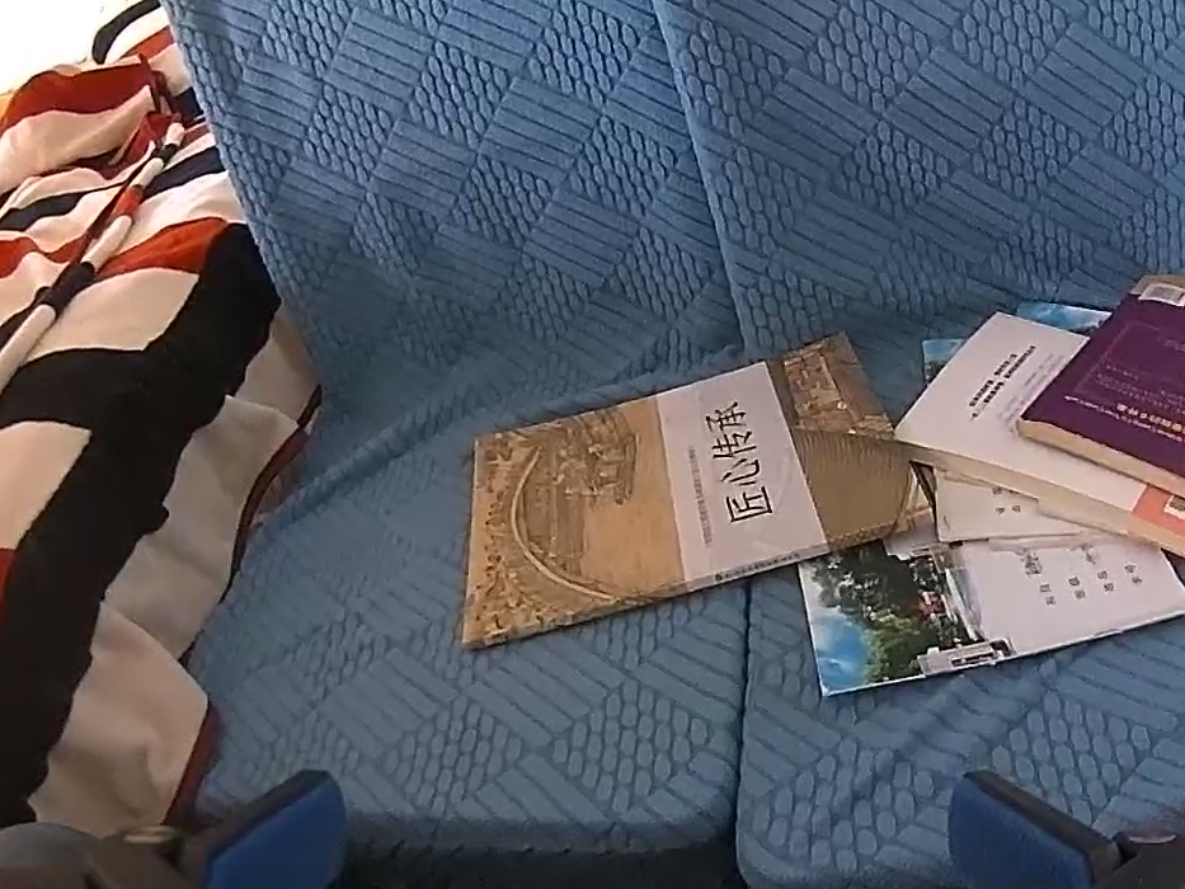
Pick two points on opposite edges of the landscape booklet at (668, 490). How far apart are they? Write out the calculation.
Real span ≈ 27.3 cm
Edges: (469, 548), (890, 427)
Span in the image = √((890 - 469)² + (548 - 427)²) = 438 px
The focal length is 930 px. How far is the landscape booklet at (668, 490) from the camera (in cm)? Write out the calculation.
Distance from the camera = focal length × real span / span in the image = 930 × 27.3 / 438 = 58.0 cm
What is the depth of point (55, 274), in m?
0.73
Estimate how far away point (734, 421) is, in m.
0.60
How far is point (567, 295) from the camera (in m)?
0.68
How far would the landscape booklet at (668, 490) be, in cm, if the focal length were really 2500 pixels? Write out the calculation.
Distance from the camera = focal length × real span / span in the image = 2500 × 27.3 / 438 = 155.8 cm
